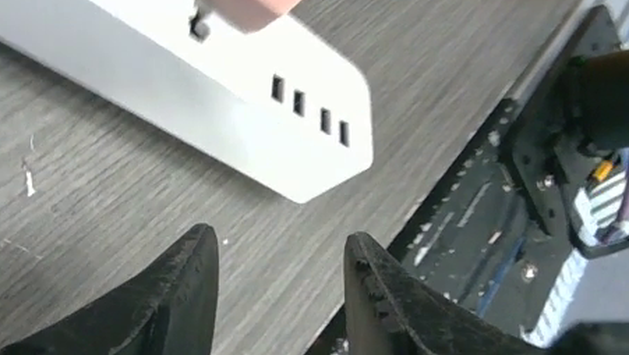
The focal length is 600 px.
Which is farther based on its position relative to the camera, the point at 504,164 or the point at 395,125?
the point at 504,164

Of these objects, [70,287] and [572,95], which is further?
[572,95]

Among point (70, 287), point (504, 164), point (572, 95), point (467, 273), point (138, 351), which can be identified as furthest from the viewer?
point (572, 95)

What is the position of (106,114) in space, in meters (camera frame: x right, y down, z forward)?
(-0.067, -0.020, 0.192)

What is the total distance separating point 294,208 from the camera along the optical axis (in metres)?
0.24

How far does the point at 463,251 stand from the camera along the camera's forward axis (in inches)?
12.52

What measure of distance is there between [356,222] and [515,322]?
13.2 centimetres

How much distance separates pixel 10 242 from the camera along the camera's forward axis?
0.17 metres

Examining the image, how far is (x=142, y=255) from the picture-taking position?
0.20 m

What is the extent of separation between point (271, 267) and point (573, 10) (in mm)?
333

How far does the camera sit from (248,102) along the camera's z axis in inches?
7.05

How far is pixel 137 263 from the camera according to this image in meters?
0.19

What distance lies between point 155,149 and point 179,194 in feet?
0.06

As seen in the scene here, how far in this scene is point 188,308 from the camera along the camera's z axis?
105mm

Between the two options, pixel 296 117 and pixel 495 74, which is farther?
pixel 495 74

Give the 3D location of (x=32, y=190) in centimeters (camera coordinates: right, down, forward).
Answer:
(-8.3, 0.4, 17.4)

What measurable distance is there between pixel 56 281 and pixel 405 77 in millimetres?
191

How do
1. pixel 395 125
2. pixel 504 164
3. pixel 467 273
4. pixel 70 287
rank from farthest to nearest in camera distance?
pixel 504 164
pixel 467 273
pixel 395 125
pixel 70 287

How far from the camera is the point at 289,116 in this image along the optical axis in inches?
7.40

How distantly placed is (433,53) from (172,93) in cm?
17.9

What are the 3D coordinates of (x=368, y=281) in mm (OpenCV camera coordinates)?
(10, 19, 109)

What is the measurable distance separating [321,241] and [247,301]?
1.72 inches

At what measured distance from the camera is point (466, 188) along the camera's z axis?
0.33 meters
